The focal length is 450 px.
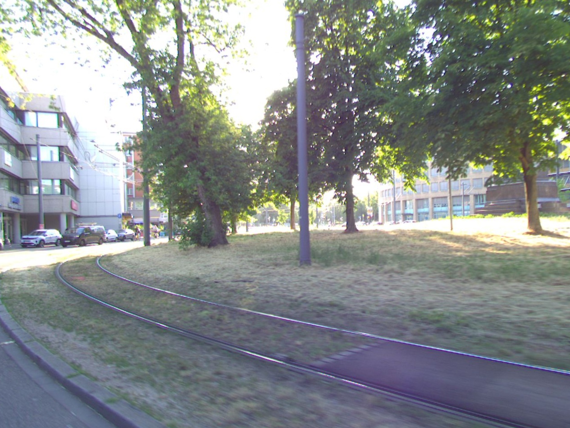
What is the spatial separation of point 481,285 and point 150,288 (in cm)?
774

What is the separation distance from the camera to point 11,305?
9.66 m

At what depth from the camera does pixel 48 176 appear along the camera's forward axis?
184 feet

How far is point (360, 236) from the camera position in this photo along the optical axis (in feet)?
76.1

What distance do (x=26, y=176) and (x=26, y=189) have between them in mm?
1549

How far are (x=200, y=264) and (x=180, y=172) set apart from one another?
196 inches

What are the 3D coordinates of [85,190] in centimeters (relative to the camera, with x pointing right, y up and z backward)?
(-3015, 350, -7121)

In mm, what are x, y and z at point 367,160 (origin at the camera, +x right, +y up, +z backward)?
(4237, 2663, -22771)

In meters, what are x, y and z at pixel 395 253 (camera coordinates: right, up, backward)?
(3.32, -1.16, -13.20)

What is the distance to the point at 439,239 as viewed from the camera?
1750cm

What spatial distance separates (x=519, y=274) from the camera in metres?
8.06

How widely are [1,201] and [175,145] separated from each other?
1416 inches

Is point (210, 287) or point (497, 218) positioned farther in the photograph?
point (497, 218)

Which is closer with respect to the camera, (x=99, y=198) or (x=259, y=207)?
(x=259, y=207)

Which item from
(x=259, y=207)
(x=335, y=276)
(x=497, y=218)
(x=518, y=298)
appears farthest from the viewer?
(x=259, y=207)

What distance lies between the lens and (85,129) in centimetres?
7155

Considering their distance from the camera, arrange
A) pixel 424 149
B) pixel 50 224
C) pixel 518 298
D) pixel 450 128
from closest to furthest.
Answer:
pixel 518 298, pixel 450 128, pixel 424 149, pixel 50 224

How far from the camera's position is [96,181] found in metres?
71.6

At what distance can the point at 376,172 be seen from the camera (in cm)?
2610

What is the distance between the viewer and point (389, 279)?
8.79 metres

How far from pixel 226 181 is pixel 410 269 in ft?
38.0

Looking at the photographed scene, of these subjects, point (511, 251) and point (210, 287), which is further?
point (511, 251)

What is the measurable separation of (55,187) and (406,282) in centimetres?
5731
